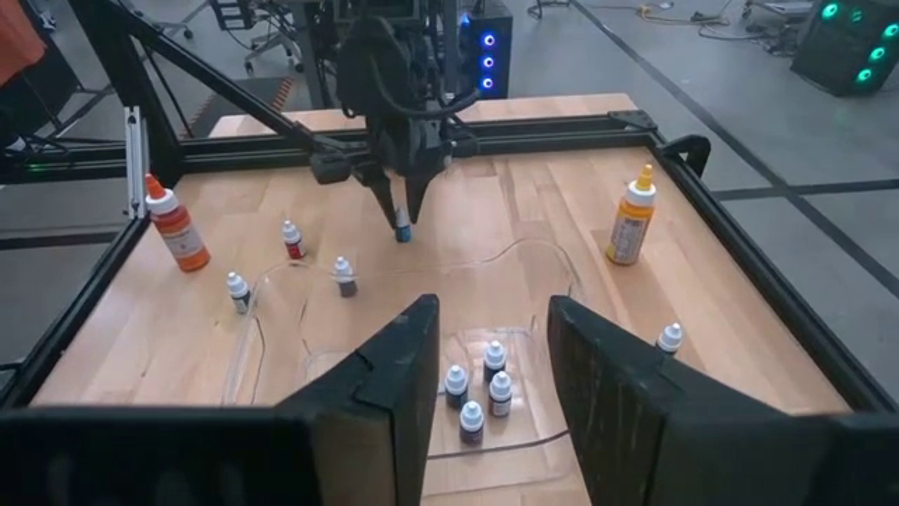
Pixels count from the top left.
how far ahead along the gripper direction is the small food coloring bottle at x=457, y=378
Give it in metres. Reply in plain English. For the fingertips to be even with the small food coloring bottle at x=457, y=378, the arm must advance 0.218 metres.
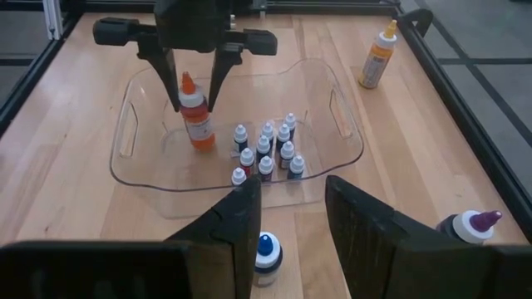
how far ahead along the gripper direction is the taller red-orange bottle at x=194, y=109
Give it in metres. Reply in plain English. For the fingertips to be even with the taller red-orange bottle at x=194, y=109, the arm must advance 0.223 metres.
